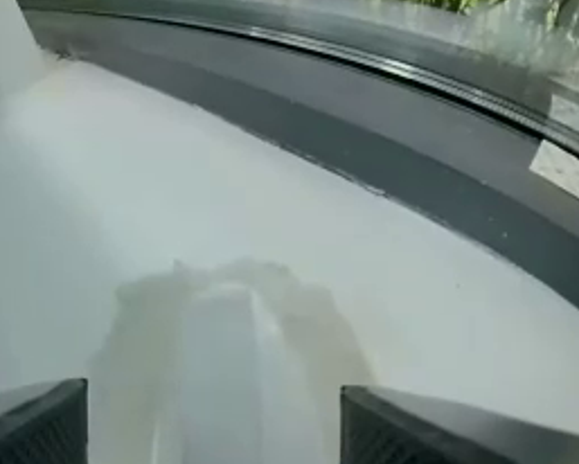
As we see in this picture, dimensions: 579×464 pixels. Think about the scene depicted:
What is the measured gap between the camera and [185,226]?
0.824ft

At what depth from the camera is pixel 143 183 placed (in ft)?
0.915

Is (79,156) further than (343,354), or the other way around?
(79,156)

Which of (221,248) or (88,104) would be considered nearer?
(221,248)

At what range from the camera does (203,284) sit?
0.730ft

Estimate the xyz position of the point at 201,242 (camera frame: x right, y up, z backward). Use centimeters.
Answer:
(-6.3, -0.8, -24.3)

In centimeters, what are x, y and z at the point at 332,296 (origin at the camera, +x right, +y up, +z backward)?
(2.8, -4.1, -21.9)

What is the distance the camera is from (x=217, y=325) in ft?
0.679

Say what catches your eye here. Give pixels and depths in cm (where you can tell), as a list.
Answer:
- white ledge [233,181]: 27.9 cm
- sticker [564,172]

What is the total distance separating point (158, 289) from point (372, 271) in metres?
0.144

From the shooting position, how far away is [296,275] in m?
0.227

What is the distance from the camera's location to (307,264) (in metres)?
0.233

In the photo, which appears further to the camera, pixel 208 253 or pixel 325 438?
pixel 208 253

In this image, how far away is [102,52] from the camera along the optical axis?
1.325ft

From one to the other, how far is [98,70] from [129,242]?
0.356 metres

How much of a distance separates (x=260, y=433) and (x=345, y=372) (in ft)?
0.189

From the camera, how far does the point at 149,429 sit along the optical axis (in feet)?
0.546

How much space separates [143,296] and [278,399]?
0.363ft
